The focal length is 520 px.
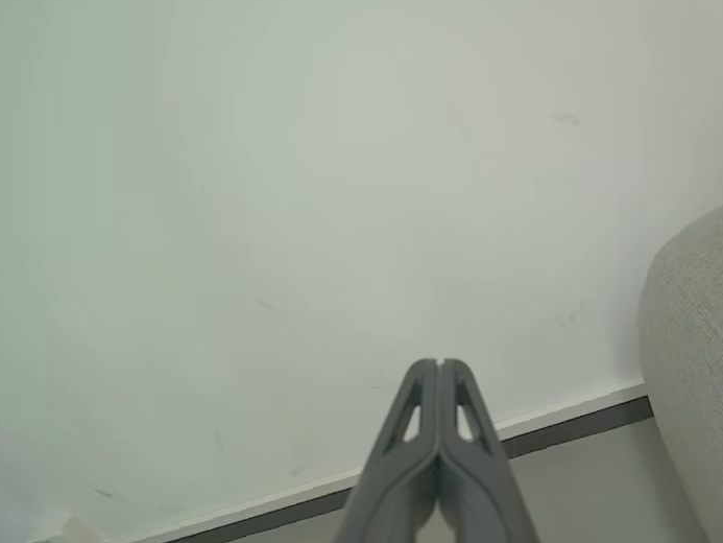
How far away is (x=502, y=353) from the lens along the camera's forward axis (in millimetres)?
654

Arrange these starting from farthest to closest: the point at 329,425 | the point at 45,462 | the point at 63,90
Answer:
the point at 45,462
the point at 329,425
the point at 63,90

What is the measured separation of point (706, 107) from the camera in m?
0.49

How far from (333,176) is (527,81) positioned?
0.755ft

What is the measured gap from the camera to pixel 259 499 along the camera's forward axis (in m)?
0.85

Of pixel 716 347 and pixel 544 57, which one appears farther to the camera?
pixel 544 57

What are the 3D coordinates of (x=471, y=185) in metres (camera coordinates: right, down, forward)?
(0.121, -0.096, 0.573)

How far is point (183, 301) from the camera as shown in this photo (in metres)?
0.71

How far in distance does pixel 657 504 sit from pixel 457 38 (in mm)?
572

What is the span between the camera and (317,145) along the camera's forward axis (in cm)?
59.0

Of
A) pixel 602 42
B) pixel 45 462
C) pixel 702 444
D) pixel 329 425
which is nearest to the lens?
pixel 702 444

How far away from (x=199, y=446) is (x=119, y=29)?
1.864ft

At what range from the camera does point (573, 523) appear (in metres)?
0.58

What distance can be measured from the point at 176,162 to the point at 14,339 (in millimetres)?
393

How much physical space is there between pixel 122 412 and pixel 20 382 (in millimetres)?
154

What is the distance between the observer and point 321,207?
0.62 meters

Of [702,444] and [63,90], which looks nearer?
[702,444]

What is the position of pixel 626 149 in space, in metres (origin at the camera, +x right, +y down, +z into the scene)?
(0.280, -0.132, 0.525)

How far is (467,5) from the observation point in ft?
1.66

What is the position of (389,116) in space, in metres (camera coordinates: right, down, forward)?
(0.030, -0.161, 0.562)

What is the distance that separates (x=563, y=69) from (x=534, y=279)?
230 millimetres

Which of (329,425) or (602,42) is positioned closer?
(602,42)

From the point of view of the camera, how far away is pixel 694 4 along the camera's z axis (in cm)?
46.3
